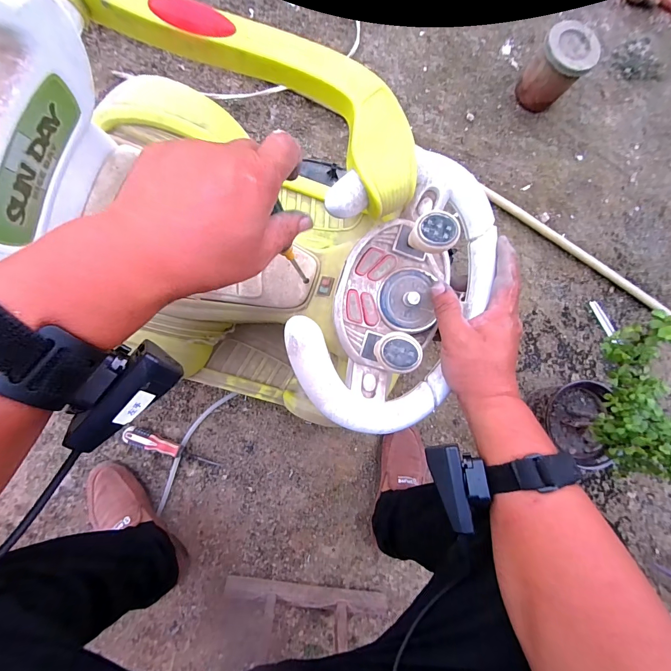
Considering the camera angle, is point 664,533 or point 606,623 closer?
point 606,623

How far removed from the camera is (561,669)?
0.211m

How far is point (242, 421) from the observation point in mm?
703

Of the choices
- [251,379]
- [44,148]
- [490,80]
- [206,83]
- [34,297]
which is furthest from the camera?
[490,80]

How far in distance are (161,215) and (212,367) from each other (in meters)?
0.499

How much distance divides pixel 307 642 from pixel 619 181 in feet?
4.178

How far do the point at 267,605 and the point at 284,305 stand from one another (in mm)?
569

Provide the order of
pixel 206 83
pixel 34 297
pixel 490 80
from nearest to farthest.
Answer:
1. pixel 34 297
2. pixel 206 83
3. pixel 490 80

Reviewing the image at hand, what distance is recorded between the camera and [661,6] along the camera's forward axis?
2.981 ft

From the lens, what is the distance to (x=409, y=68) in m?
0.815

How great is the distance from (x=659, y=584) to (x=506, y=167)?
1029 mm

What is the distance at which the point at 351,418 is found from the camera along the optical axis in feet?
1.058

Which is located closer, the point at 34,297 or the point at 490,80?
the point at 34,297

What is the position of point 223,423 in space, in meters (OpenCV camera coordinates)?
(-0.232, 0.182, 0.697)

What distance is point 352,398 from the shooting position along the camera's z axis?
329 millimetres

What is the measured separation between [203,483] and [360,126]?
2.227 ft

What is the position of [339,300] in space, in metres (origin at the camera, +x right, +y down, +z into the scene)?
(0.004, -0.035, 0.338)

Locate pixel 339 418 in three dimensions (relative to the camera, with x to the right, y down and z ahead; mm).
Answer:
(4, 79, 320)

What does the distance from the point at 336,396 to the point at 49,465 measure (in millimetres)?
680

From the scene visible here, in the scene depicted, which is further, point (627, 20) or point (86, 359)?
point (627, 20)

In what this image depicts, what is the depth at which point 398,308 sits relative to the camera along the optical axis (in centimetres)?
34.2

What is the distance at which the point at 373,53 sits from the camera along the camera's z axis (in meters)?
0.807

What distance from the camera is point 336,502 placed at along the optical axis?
0.711 m
